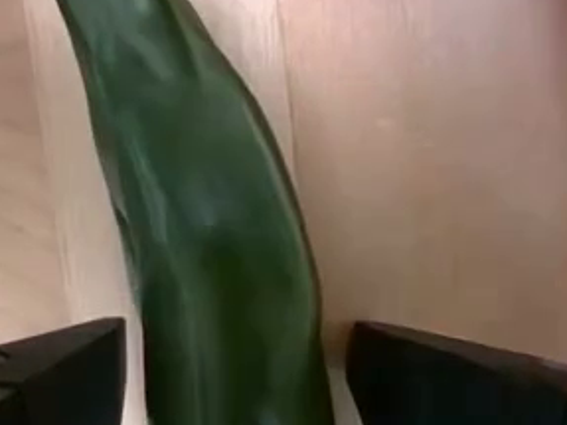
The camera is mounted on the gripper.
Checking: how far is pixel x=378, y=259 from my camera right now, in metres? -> 0.101 meters
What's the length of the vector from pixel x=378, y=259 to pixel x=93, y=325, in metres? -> 0.044 meters
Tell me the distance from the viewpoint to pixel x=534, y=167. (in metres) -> 0.096 meters
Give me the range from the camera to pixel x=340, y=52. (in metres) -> 0.100 meters
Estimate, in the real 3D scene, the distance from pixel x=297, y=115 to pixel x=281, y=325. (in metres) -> 0.032 meters
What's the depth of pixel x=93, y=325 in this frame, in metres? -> 0.090 meters
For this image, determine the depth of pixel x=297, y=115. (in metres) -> 0.101 meters
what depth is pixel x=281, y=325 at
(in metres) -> 0.092 meters
